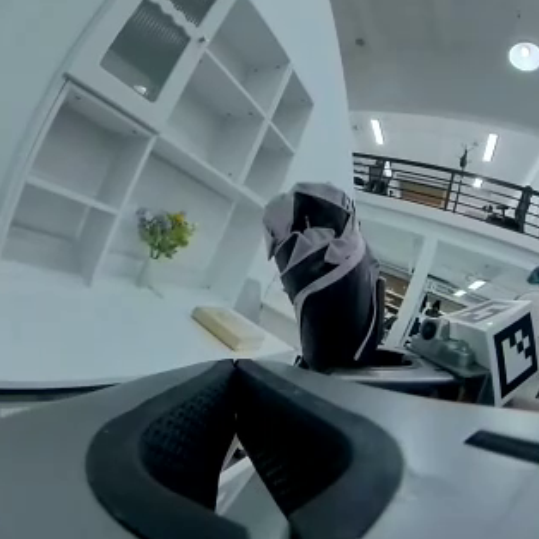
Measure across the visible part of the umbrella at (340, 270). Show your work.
Physical size ≈ 7.6 cm
Edges: (283, 289), (375, 260)
Size in the image = √((375 - 283)² + (289 - 260)²) = 96 px
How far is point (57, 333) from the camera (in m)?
0.45
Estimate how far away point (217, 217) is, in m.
1.41
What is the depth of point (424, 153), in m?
4.93
